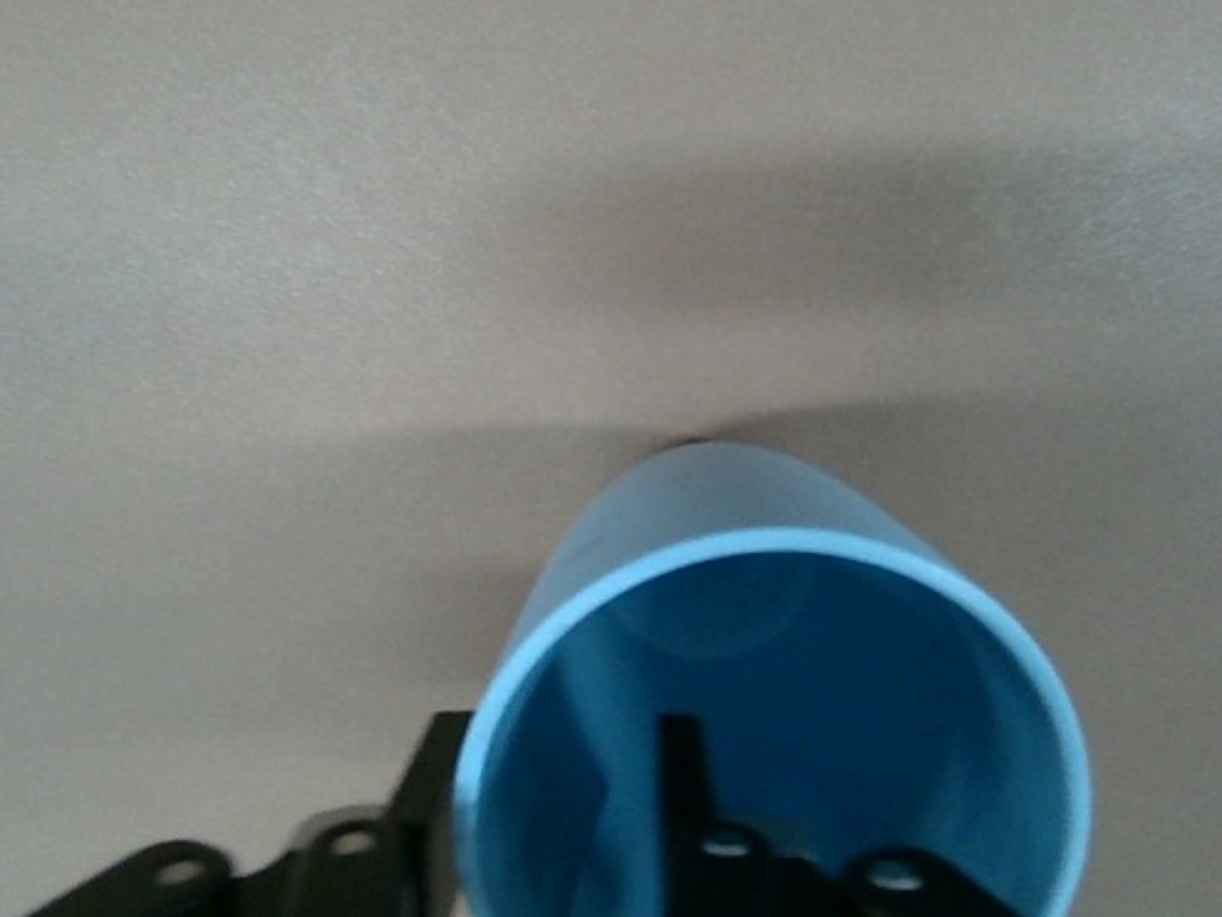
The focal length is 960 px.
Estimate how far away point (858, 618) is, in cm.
19.7
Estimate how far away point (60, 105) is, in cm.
19.8
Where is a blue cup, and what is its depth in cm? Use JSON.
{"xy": [876, 705], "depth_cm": 17.7}
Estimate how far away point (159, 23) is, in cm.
19.5
